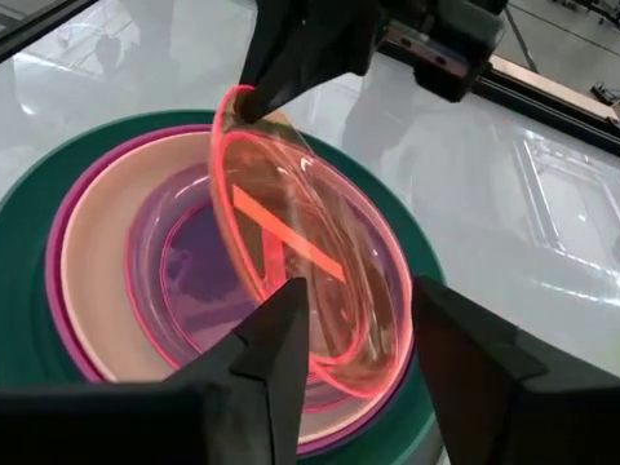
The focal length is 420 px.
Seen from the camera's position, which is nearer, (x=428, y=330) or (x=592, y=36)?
(x=428, y=330)

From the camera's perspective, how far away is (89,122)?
314 millimetres

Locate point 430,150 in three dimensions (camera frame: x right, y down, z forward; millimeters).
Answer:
(127, -86, 441)

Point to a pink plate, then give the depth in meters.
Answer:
(182,278), 0.212 meters

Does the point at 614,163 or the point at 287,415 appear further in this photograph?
the point at 614,163

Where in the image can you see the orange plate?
[304,258]

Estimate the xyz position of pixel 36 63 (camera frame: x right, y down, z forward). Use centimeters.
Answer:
(-21.9, -13.5, 33.7)

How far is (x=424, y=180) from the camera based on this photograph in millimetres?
405

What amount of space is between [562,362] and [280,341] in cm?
4.4

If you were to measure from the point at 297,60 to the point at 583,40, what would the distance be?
17.317ft

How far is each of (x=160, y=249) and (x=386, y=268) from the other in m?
0.125

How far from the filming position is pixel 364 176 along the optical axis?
0.310 m

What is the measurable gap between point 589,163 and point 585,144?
0.055 meters

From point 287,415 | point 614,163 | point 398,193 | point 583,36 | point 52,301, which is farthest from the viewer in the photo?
point 583,36

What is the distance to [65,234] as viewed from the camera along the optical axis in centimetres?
18.8

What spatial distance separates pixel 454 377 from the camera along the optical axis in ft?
0.258

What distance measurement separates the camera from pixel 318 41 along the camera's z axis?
0.195 m

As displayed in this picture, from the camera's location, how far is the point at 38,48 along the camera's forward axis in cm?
34.9

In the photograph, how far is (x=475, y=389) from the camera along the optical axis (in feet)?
0.231

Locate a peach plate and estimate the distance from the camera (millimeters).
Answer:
(110, 258), 198 millimeters
